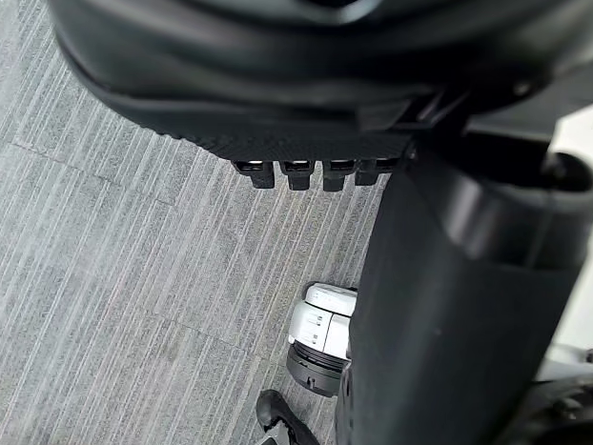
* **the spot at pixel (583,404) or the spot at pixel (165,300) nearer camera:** the spot at pixel (583,404)
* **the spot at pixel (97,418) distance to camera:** 60.8 cm
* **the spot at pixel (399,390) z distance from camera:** 7.0 cm
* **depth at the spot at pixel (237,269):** 62.9 cm
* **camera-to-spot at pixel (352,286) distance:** 61.4 cm
